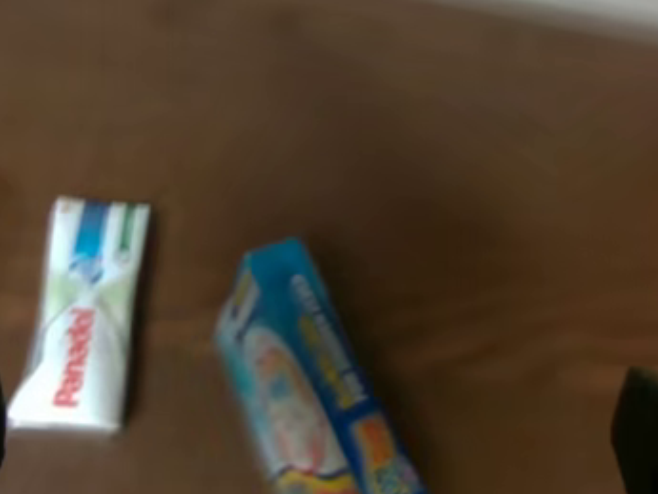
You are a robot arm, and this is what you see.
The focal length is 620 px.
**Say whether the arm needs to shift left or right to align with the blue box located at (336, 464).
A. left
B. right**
B

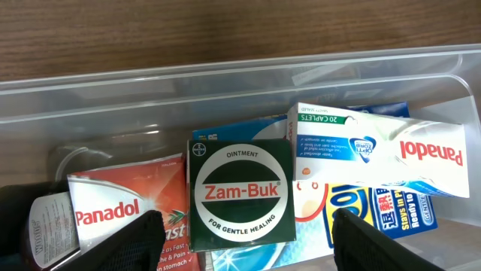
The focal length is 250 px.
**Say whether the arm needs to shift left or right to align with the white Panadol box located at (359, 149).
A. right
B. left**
A

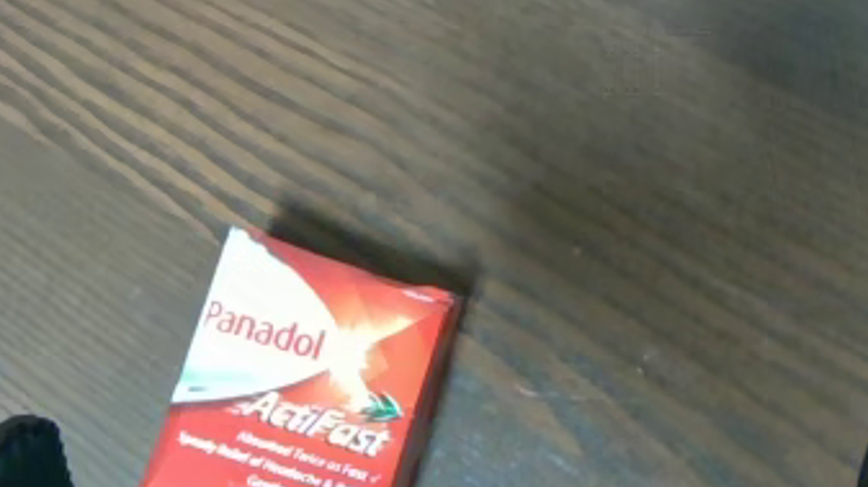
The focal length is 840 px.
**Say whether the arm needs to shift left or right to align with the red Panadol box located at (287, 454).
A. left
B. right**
A

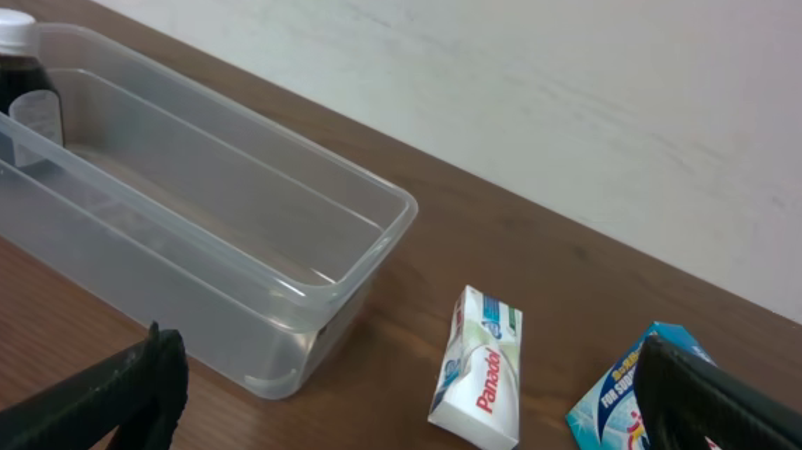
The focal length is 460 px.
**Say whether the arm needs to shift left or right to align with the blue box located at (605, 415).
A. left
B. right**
B

